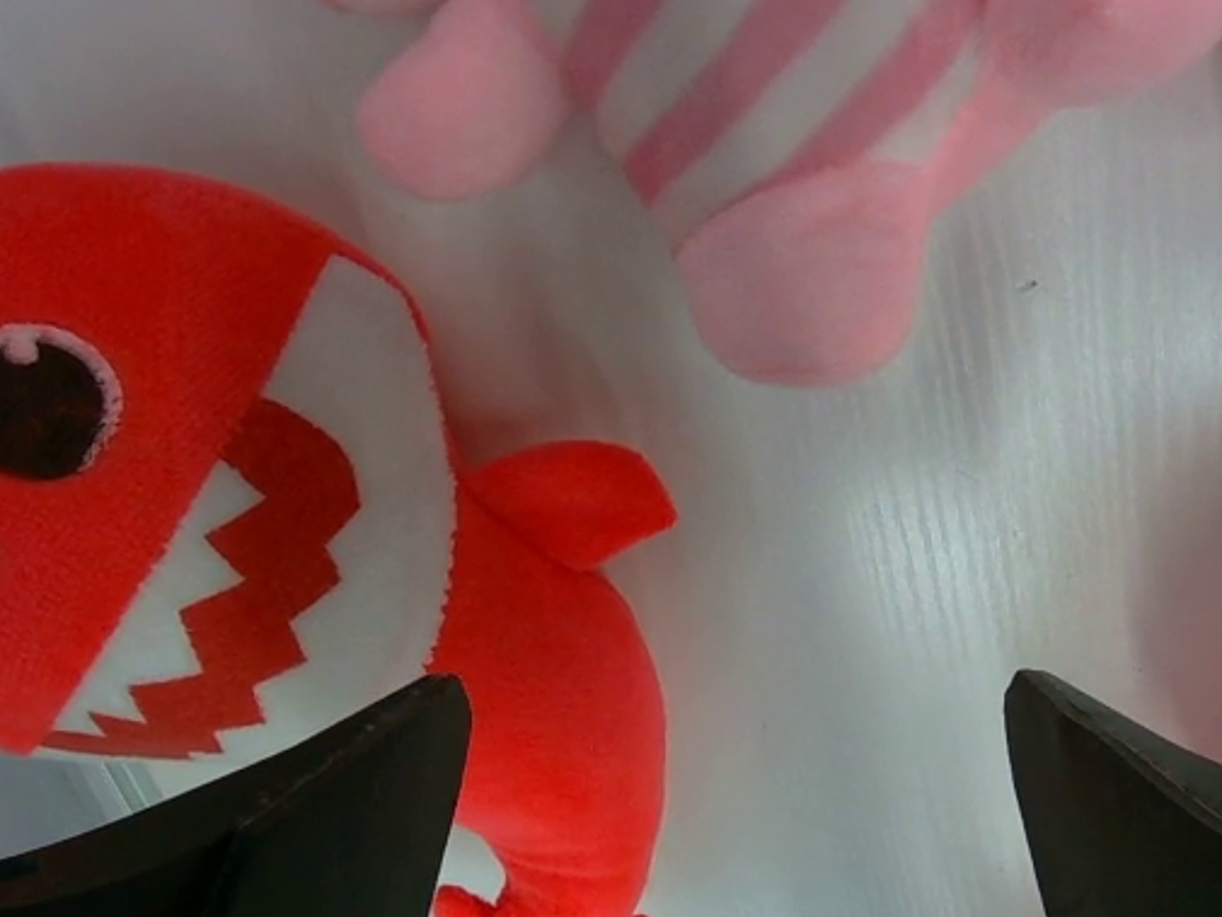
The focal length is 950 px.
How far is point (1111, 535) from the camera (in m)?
0.230
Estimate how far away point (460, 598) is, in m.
0.184
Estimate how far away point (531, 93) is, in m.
0.158
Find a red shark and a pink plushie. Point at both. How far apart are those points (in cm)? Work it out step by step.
Red shark: pixel (216, 528), depth ≈ 15.0 cm
Pink plushie: pixel (797, 134), depth ≈ 14.4 cm
Difference in the image plane ≈ 11.0 cm
Depth difference = 15.0 - 14.4 = 0.6 cm
Straight-line distance = √(difference in the image plane² + depth difference²) = √(11.0² + 0.6²) = 11.0 cm
